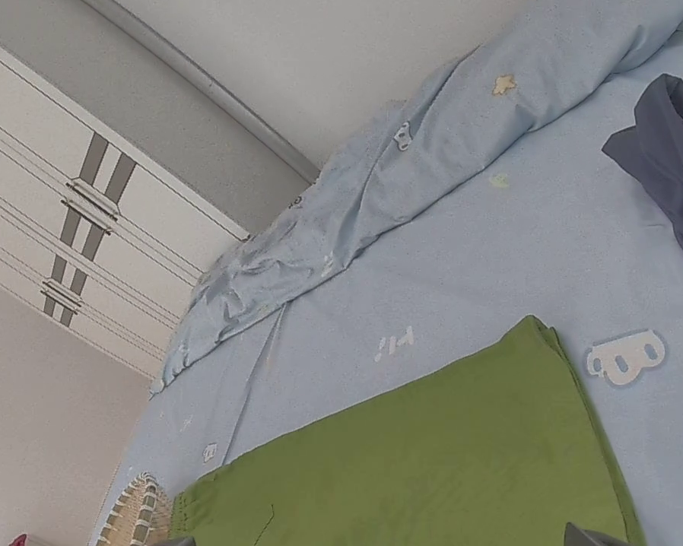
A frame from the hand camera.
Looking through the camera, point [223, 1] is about 133.5 cm away.
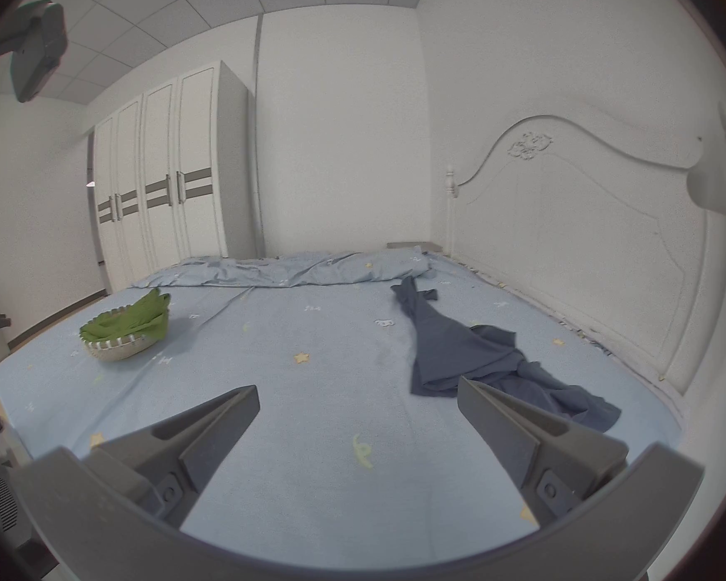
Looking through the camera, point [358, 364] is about 41.3 cm away.
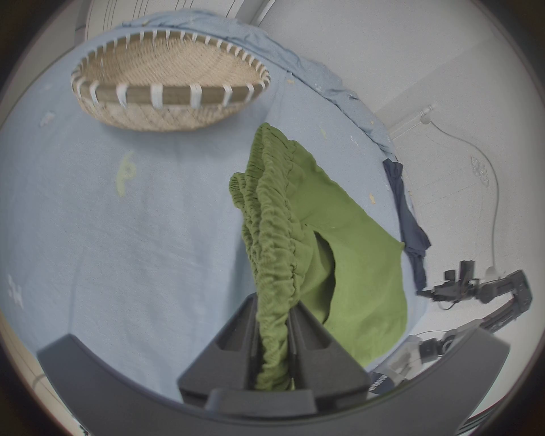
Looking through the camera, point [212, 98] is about 9.4 cm away.
